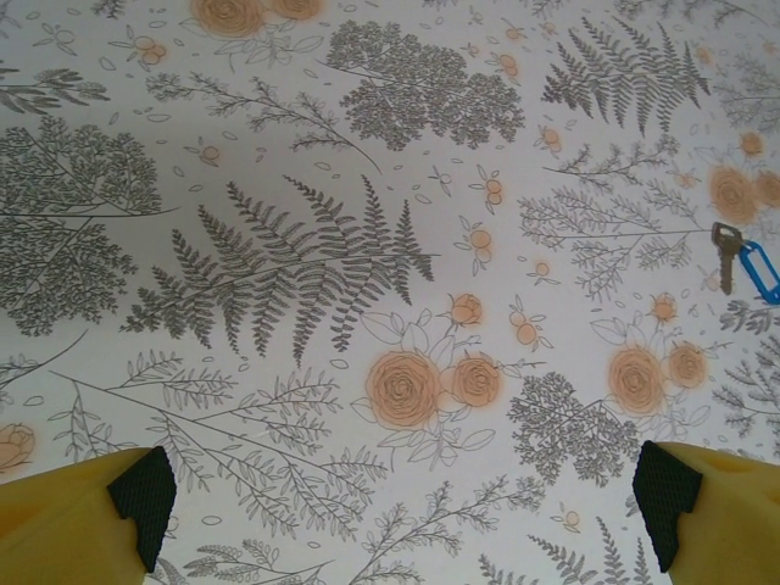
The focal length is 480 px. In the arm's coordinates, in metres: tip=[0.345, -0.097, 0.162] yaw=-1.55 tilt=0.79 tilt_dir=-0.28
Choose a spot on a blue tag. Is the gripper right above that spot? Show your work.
Blue tag: at (753, 258)
Going straight down, the gripper lands at: (316, 449)
Offset right in the picture ≈ 0.305 m
Offset up in the picture ≈ 0.123 m
Picture right, in the arm's axes = (cos(yaw), sin(yaw)) = (cos(-1.55), sin(-1.55)) = (0.021, -1.000)
Picture up, in the arm's axes = (-sin(yaw), cos(yaw)) = (1.000, 0.021)
Move = offset right × picture right + offset up × picture up = 0.305 × (0.021, -1.000) + 0.123 × (1.000, 0.021) = (0.129, -0.302) m
Goal = tip + move = (0.345, -0.097) + (0.129, -0.302) = (0.474, -0.399) m
Length of the move = √(0.129² + (-0.302)²) = 0.328 m
Lined up (within 0.02 m)? 0.328 ≥ 0.02, so no
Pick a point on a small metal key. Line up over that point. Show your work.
Small metal key: at (726, 237)
Going straight down, the gripper lands at: (316, 449)
Offset right in the picture ≈ 0.284 m
Offset up in the picture ≈ 0.138 m
Picture right, in the arm's axes = (cos(yaw), sin(yaw)) = (cos(-1.55), sin(-1.55)) = (0.021, -1.000)
Picture up, in the arm's axes = (-sin(yaw), cos(yaw)) = (1.000, 0.021)
Move = offset right × picture right + offset up × picture up = 0.284 × (0.021, -1.000) + 0.138 × (1.000, 0.021) = (0.144, -0.281) m
Goal = tip + move = (0.345, -0.097) + (0.144, -0.281) = (0.489, -0.378) m
Length of the move = √(0.144² + (-0.281)²) = 0.316 m
Lined up before the move (within 0.02 m)? 0.316 ≥ 0.02, so no
